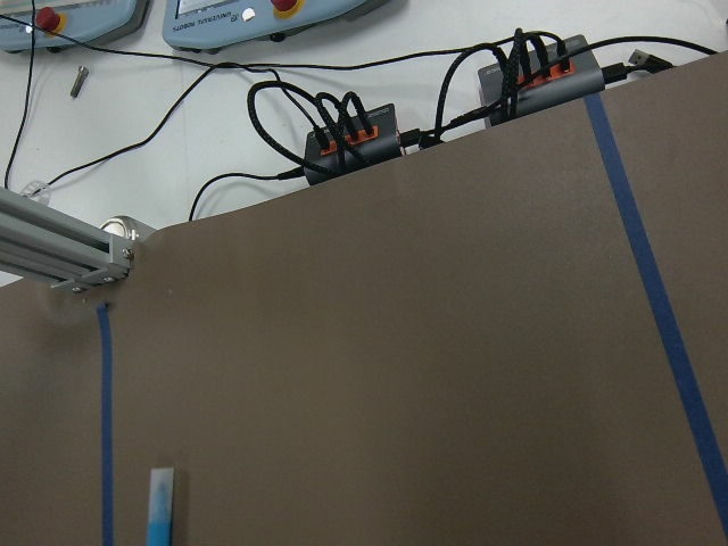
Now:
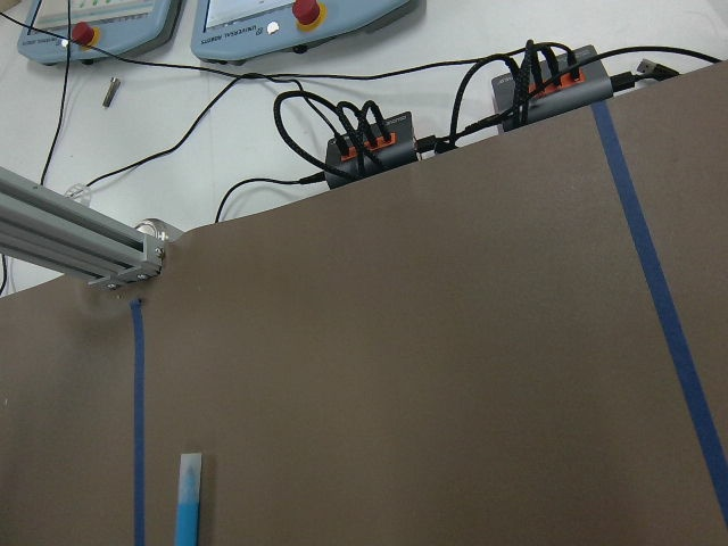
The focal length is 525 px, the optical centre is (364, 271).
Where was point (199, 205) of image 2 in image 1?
[172, 201]
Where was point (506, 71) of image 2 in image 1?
[493, 61]
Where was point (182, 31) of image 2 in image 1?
[153, 17]
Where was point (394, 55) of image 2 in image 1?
[376, 44]
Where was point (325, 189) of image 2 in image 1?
[305, 185]
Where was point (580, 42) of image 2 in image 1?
[570, 32]
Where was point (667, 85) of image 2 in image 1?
[661, 78]
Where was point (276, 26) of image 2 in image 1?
[252, 13]
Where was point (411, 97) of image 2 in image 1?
[393, 88]
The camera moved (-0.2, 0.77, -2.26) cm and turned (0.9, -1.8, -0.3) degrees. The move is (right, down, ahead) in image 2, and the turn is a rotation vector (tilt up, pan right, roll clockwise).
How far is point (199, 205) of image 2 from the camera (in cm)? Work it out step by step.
Match in image 1: (172, 201)
Lens distortion: small
Without the rotation = (172, 201) rotated by (-0.9, 1.8, 0.3) degrees = (191, 209)
Parallax in x = 191 - 199 = -8 px, too small to triangulate
Estimated depth ≈ 61.9 cm
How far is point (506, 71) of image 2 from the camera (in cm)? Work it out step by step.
Match in image 1: (493, 61)
Lens distortion: small
Without the rotation = (493, 61) rotated by (-0.9, 1.8, 0.3) degrees = (511, 70)
Parallax in x = 511 - 506 = 5 px, too small to triangulate
Estimated depth ≈ 52.0 cm
